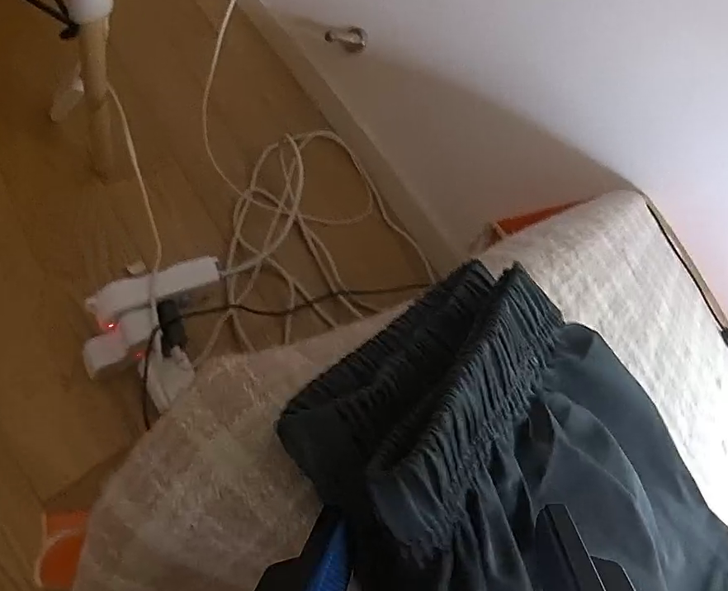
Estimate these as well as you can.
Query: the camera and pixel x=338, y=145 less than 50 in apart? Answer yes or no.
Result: Yes
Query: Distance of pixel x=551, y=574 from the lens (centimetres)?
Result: 8.1
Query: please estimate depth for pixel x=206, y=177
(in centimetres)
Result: 60.6
